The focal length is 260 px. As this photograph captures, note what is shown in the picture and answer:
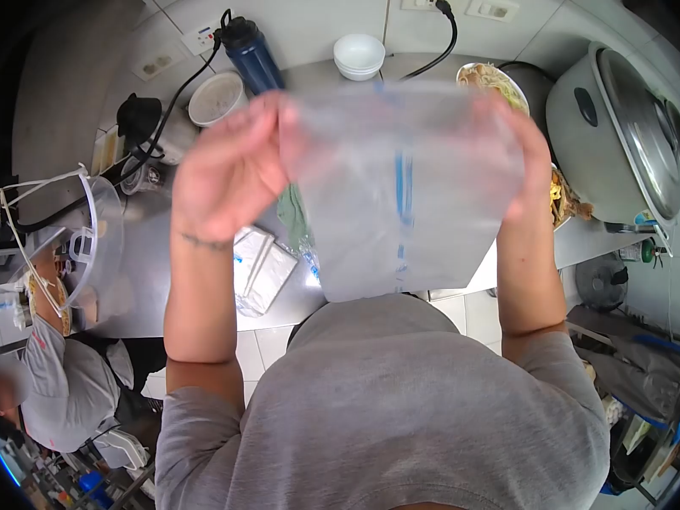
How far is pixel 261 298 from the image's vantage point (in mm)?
521

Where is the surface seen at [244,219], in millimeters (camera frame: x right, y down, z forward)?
(-71, -27, 184)

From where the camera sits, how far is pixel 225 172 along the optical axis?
0.151 metres

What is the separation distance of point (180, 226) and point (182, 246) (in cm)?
2.1

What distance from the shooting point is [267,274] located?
0.516 m

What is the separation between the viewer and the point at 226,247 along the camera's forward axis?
0.204 meters

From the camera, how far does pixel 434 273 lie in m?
0.250

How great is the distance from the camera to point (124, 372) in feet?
2.061

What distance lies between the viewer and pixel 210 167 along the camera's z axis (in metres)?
0.138

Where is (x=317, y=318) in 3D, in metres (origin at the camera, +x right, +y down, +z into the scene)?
(-0.033, 0.090, 0.365)

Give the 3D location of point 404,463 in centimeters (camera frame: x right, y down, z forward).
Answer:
(4.2, 13.9, 12.8)

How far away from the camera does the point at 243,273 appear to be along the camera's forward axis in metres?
0.503

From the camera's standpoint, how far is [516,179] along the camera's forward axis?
12.8 centimetres
